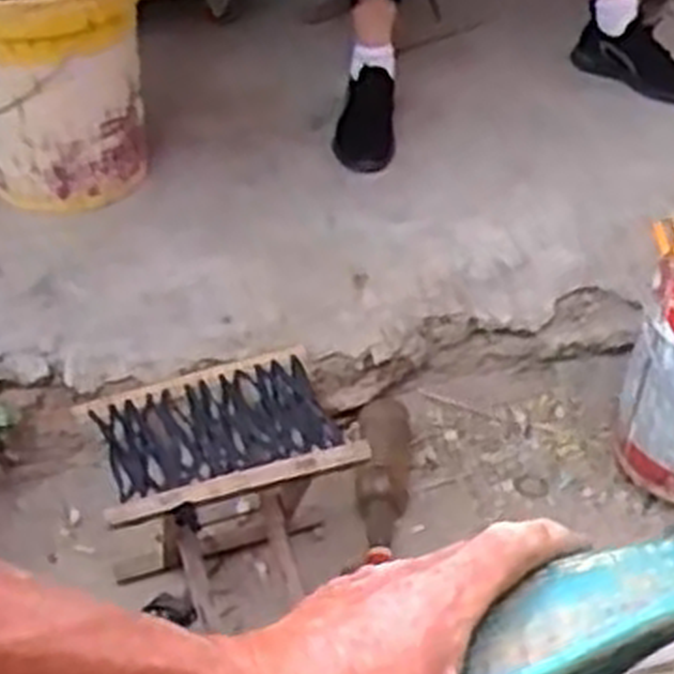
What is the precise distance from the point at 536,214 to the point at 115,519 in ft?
3.16

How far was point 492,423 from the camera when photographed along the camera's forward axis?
1.81m

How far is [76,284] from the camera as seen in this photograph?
1.78m

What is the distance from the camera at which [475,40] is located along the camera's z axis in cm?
243.1

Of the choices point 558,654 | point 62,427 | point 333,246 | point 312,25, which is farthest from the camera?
point 312,25

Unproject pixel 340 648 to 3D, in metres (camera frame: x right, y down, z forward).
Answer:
(0.001, 0.119, 0.431)

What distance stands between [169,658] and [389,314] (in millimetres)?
1395

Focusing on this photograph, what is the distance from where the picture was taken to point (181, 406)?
1.45m

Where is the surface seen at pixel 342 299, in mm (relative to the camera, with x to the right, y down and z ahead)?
(8, -58, 1803)

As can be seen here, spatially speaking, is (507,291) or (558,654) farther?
(507,291)

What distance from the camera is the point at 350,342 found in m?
1.76

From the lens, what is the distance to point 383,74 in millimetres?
2103

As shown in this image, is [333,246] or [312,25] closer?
[333,246]

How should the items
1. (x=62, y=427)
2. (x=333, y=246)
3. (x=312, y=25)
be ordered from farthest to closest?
(x=312, y=25) → (x=333, y=246) → (x=62, y=427)

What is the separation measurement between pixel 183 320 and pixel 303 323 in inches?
7.37

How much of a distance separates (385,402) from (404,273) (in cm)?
22.3

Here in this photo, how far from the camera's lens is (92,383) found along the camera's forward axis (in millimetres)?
1703

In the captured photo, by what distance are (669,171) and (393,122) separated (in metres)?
0.51

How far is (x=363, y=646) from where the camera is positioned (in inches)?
16.92

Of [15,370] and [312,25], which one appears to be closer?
[15,370]

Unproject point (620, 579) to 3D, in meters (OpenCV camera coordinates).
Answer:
(0.116, 0.099, 0.467)

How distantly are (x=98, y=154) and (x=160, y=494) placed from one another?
2.633 ft

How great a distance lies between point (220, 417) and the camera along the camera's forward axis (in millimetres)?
1436
